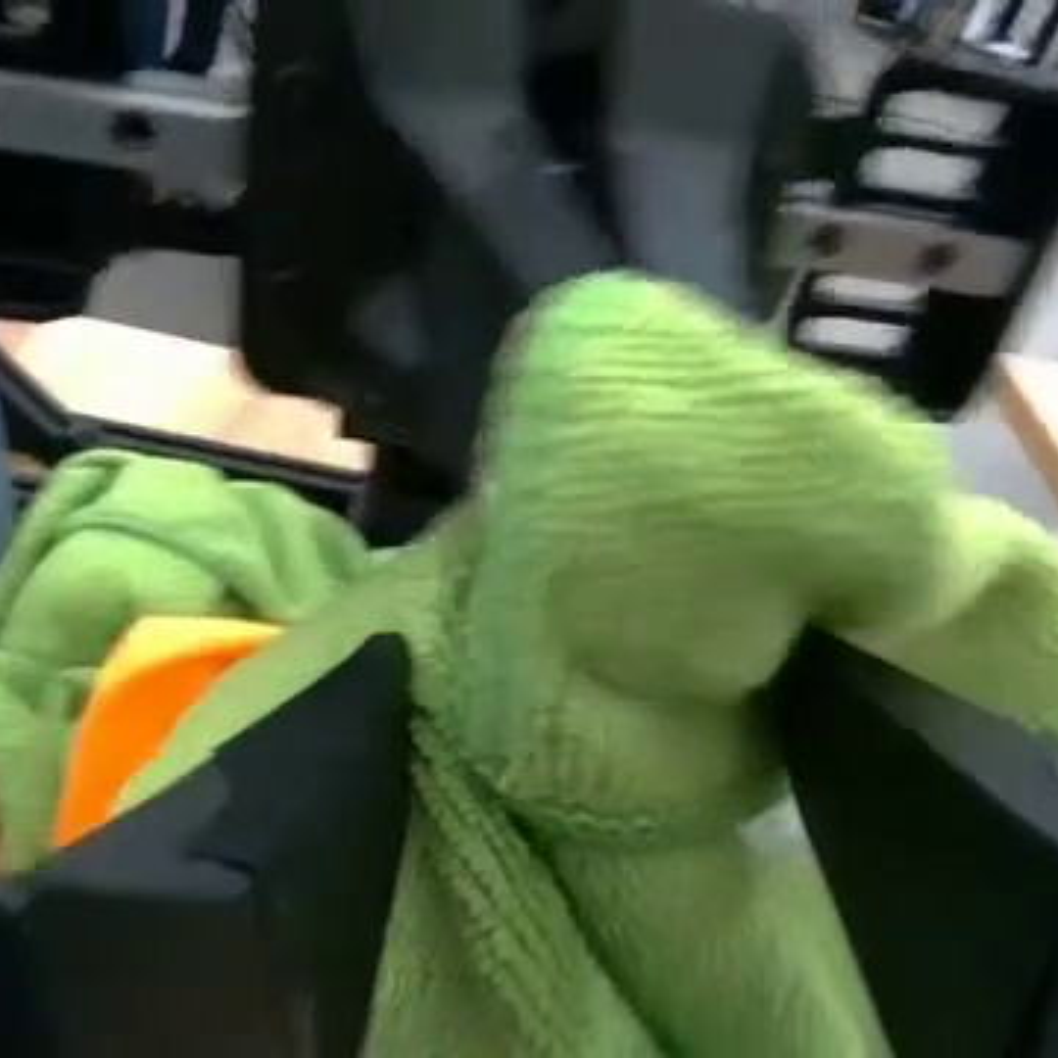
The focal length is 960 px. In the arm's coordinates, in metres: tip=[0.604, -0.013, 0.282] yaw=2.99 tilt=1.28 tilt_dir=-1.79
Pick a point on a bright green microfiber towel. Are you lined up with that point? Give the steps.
Bright green microfiber towel: pixel (653, 559)
Where the gripper would land if it went straight down: (591, 686)
Error right in the image ≈ -0.004 m
Error up in the image ≈ -0.013 m, ignoring height (the point only appears above the landing spot because of the viewpoint)
Image right, in the arm's axes = (cos(yaw), sin(yaw)) = (cos(2.99), sin(2.99)) = (-0.989, 0.151)
Image up, in the arm's axes = (-sin(yaw), cos(yaw)) = (-0.151, -0.989)
Move = error right · image right + error up · image up = -0.004 · (-0.989, 0.151) + (-0.013) · (-0.151, -0.989) = (0.006, 0.012) m
Target = tip + move = (0.604, -0.013) + (0.006, 0.012) = (0.610, -0.001) m
Length of the move = √(0.006² + 0.012²) = 0.013 m
Lined up (within 0.02 m)? 0.013 < 0.02, so yes
